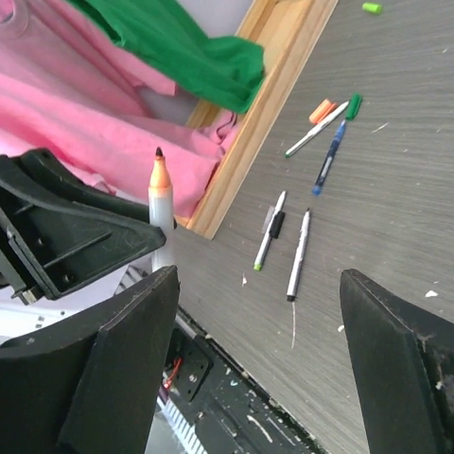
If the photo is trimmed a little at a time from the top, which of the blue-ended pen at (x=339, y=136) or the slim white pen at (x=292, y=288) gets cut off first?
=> The blue-ended pen
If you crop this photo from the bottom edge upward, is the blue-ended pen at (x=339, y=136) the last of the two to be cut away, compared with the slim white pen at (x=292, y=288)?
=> Yes
